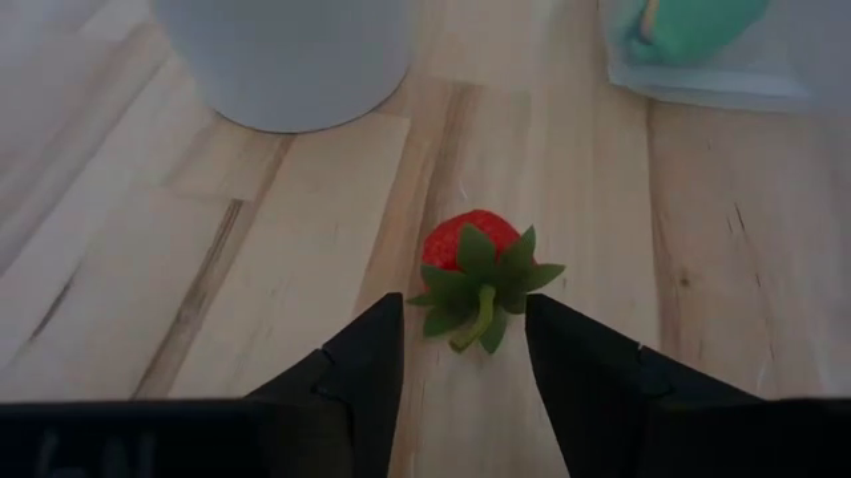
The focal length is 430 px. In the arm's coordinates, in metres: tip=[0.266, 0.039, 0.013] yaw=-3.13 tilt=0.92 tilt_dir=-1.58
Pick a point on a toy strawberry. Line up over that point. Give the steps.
Toy strawberry: pixel (475, 271)
Spot straight below the gripper: (466, 329)
Error right in the picture: about 0.002 m
Error up in the picture: about 0.011 m
Picture right, in the arm's axes = (cos(yaw), sin(yaw)) = (cos(-3.13), sin(-3.13)) = (-1.000, -0.012)
Picture up, in the arm's axes = (-sin(yaw), cos(yaw)) = (0.012, -1.000)
Move = error right * picture right + error up * picture up = 0.002 * (-1.000, -0.012) + 0.011 * (0.012, -1.000) = (-0.002, -0.011) m
New position = tip + move = (0.266, 0.039) + (-0.002, -0.011) = (0.264, 0.028) m
Distance to move = sqrt((-0.002)^2 + (-0.011)^2) = 0.011 m
Already lined up (within 0.02 m)? 0.011 < 0.02, so yes
